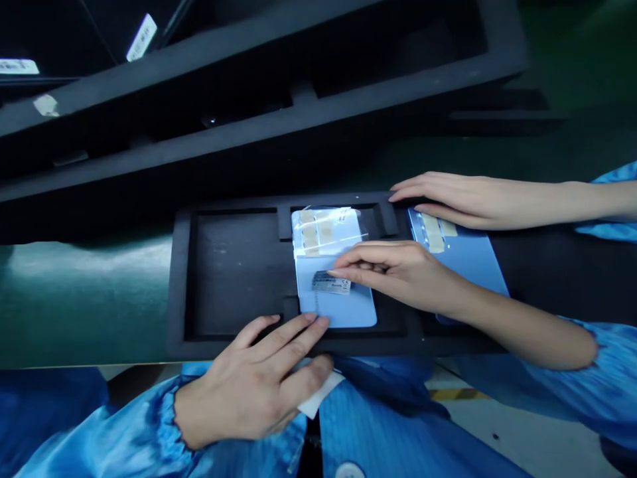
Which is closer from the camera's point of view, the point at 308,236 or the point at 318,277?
the point at 318,277

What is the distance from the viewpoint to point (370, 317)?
232 millimetres

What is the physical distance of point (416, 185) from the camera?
0.743ft

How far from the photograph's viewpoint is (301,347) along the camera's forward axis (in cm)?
18.2

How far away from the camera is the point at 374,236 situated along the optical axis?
26.7cm

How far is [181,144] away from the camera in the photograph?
0.12m

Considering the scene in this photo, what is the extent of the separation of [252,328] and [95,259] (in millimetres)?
244

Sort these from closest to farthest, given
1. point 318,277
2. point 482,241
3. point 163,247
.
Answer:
point 318,277 → point 163,247 → point 482,241

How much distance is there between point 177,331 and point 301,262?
16.0 centimetres

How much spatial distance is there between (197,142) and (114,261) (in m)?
0.24

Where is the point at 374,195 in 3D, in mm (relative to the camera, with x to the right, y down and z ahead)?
(63, -68, 256)

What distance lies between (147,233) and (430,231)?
358mm

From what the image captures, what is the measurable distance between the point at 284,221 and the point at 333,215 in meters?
0.06

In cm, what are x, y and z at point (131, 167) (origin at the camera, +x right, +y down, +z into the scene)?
(-12.6, -6.5, 11.7)

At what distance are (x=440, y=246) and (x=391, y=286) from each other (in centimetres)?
10.7

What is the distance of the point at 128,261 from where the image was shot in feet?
0.74

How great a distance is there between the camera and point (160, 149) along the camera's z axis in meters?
0.12

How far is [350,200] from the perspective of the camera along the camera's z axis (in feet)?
0.82

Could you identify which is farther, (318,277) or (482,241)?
(482,241)

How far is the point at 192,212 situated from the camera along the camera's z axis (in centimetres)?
22.3

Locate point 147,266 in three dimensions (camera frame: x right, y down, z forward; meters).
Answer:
(-0.216, 0.047, 0.228)

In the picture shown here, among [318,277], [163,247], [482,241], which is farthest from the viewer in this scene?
[482,241]
